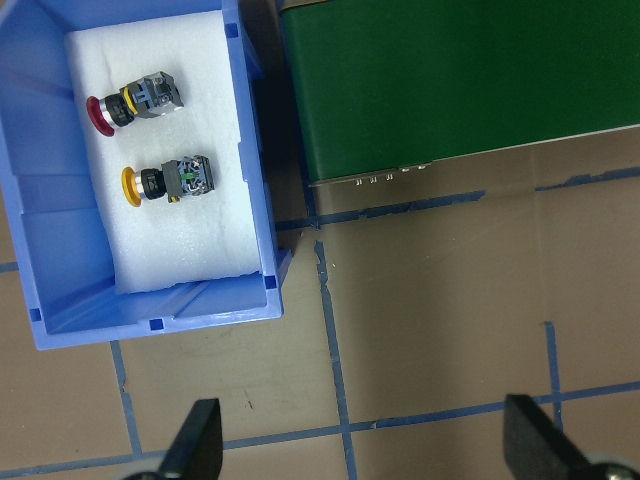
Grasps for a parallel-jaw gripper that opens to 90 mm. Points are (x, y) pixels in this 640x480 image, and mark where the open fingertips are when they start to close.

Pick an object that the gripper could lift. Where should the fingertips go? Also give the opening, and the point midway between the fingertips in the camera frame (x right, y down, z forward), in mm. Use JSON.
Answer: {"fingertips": [[161, 156], [221, 168]], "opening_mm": 59, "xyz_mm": [-127, -77, 450]}

